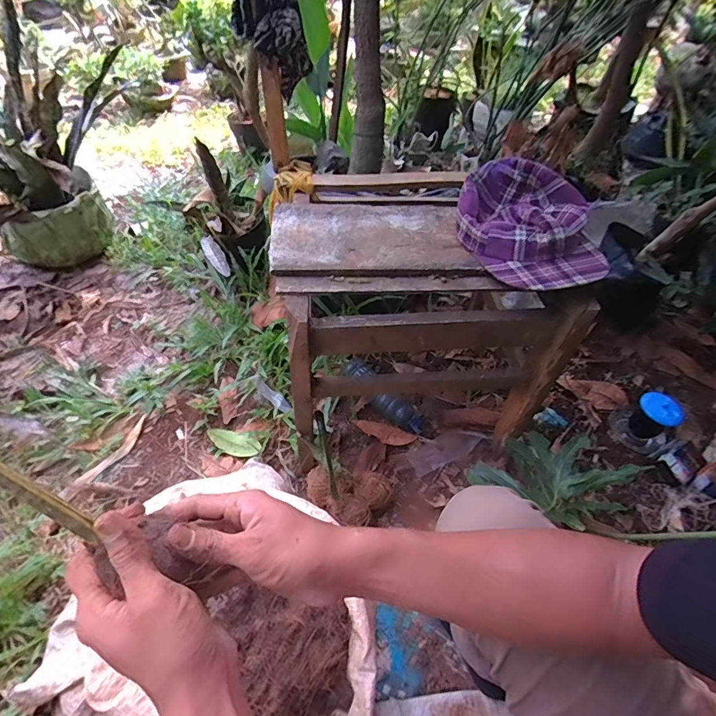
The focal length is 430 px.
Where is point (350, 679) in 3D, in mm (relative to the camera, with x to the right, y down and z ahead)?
(-10, 460, 611)

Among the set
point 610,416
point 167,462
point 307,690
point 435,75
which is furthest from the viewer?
point 435,75

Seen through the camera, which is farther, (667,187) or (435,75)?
(435,75)

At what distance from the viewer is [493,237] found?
0.629m

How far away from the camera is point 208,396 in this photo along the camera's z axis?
1.012 m

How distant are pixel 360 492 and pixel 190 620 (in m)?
0.578

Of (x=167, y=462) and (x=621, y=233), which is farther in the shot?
(x=621, y=233)

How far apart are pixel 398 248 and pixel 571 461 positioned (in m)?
0.499

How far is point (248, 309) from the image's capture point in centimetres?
116.1

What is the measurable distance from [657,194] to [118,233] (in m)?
1.678

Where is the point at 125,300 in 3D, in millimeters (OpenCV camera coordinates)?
(-682, -170, 1258)

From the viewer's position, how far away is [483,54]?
1.964m

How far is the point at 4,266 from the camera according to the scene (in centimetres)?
132.9

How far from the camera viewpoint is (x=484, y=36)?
188.6 centimetres

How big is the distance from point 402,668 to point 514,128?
1392 mm

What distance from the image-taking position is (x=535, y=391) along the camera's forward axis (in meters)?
0.750

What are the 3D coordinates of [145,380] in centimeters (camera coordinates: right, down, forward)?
(-51.5, 5.4, 103.6)

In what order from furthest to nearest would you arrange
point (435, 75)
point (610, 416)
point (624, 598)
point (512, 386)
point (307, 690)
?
1. point (435, 75)
2. point (610, 416)
3. point (512, 386)
4. point (307, 690)
5. point (624, 598)

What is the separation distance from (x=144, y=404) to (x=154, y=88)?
2.076 metres

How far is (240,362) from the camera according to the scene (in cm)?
105.7

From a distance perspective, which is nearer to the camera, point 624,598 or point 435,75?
point 624,598

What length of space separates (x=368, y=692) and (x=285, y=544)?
17.67 inches

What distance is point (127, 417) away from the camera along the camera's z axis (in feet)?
3.145
